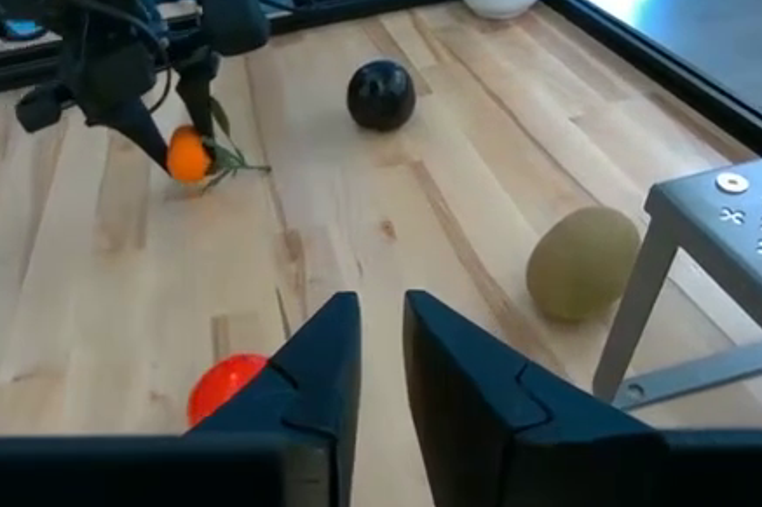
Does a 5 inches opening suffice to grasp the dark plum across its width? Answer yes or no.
yes
